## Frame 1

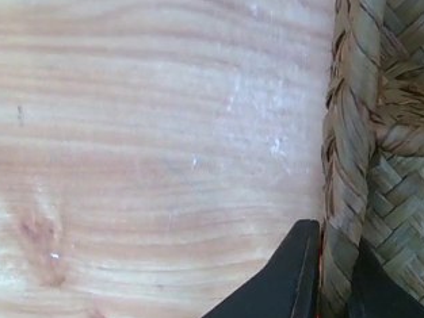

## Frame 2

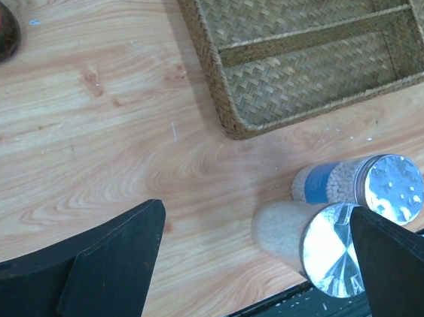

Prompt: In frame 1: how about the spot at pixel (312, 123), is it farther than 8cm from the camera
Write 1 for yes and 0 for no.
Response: 1

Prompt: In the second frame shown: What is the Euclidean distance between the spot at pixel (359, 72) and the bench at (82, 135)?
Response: 33.6cm

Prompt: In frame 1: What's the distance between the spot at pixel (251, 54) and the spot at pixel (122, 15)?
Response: 3.6cm

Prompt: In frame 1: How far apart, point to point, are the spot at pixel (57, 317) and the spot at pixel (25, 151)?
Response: 6.0cm

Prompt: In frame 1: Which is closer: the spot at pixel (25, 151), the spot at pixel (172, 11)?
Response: the spot at pixel (172, 11)

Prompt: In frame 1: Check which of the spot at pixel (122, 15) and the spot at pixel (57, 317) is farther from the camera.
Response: the spot at pixel (57, 317)

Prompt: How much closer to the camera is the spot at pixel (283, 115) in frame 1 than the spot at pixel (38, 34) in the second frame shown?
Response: 19.7cm

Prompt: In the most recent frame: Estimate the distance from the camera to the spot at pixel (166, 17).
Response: 37.7cm

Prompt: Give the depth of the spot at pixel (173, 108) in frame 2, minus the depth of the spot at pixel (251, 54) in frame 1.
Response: 21.1cm

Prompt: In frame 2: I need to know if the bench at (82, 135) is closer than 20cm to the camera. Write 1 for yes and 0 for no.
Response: 0

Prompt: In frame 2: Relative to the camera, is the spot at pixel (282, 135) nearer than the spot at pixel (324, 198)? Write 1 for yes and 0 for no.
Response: 0

